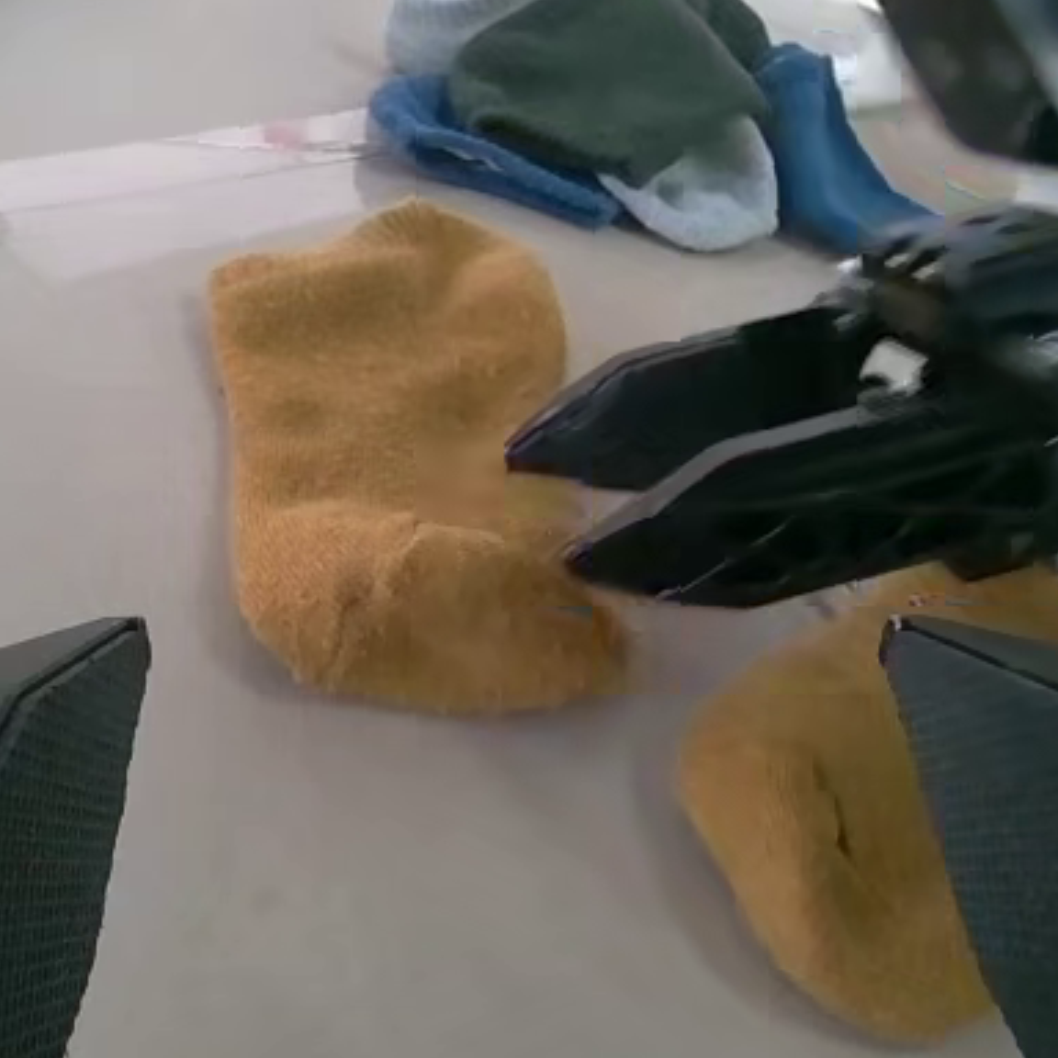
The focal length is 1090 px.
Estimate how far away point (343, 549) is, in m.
0.19
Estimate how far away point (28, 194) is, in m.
0.29
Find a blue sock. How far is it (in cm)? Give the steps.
Position in the image: (406, 106)
Edge pixels: (377, 88), (584, 225)
Apparent span = sqrt((584 - 377)**2 + (225 - 88)**2) = 248 px
Actual span ~ 8.4 cm
Depth = focal length * actual span / apparent span = 1090 * 8.4 / 248 = 36.9 cm
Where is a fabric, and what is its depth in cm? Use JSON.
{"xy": [381, 354], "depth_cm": 25.6}
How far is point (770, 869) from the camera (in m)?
0.17
